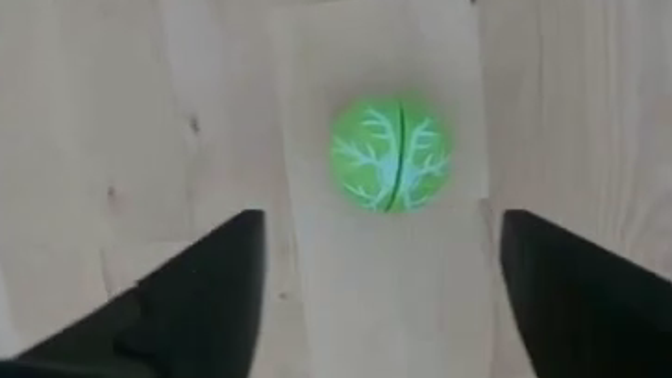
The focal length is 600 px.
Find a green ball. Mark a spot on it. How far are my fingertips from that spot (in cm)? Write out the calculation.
Where the fingertips would meet: pixel (390, 242), depth ~ 11.0 cm
Green ball: pixel (393, 143), depth ~ 23.6 cm
Ahead = object depth - fingertip depth = 23.6 - 11.0 = 12.6 cm
Right of the fingertips ~ 1.3 cm
Down from the fingertips ~ -1.7 cm
Distance = sqrt(ahead**2 + right**2 + down**2) = sqrt(12.6**2 + 1.3**2 + (-1.7)**2) = 12.8 cm
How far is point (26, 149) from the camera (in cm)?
27.7
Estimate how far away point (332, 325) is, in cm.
29.0
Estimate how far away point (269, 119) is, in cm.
27.5
